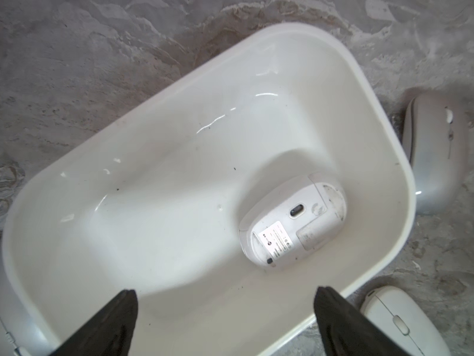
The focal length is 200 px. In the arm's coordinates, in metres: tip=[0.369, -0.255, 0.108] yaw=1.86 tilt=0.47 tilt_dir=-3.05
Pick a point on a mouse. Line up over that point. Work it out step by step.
Mouse: at (435, 128)
Spot straight below the gripper: (216, 239)
Offset right in the picture: about 0.197 m
Offset up in the picture: about 0.095 m
Picture right, in the arm's axes = (cos(yaw), sin(yaw)) = (cos(1.86), sin(1.86)) = (-0.285, 0.958)
Picture up, in the arm's axes = (-sin(yaw), cos(yaw)) = (-0.958, -0.285)
Move = offset right * picture right + offset up * picture up = 0.197 * (-0.285, 0.958) + 0.095 * (-0.958, -0.285) = (-0.147, 0.162) m
Goal = tip + move = (0.369, -0.255) + (-0.147, 0.162) = (0.222, -0.093) m
Length of the move = sqrt((-0.147)^2 + 0.162^2) = 0.219 m
Lined up before the move (within 0.02 m)? 0.219 >= 0.02, so no
